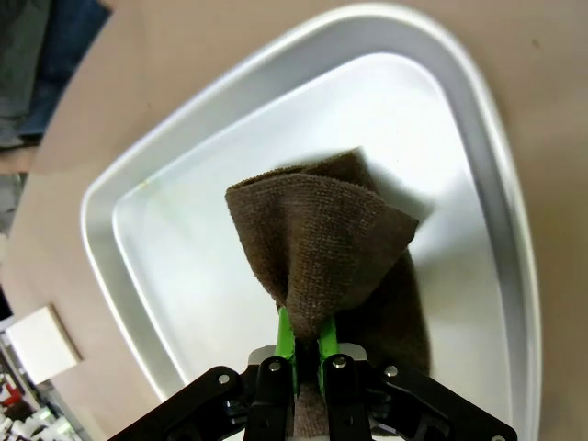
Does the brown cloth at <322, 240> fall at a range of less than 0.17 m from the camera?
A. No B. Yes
B
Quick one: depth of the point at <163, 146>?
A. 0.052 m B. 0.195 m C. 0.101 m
B
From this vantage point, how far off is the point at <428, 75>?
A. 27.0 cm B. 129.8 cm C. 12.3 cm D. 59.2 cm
C
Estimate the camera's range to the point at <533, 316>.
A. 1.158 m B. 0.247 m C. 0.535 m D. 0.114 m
D
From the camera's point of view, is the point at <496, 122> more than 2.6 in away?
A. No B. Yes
B
